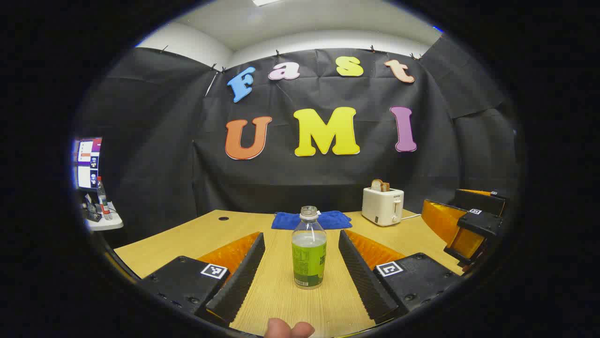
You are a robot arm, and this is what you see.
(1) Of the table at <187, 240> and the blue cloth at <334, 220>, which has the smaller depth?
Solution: the table
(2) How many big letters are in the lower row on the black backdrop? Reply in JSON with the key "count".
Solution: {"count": 3}
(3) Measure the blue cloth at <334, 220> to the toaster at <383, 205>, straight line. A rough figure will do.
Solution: 22cm
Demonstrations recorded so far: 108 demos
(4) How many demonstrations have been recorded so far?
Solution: 108 demos
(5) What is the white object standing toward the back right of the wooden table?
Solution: a toaster with bread in it
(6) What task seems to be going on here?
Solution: gripping a bottle on the table
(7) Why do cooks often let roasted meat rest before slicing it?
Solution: Resting helps the meat keep more of its juices when it is cut.
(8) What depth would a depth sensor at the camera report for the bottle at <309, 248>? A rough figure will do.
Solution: 19cm
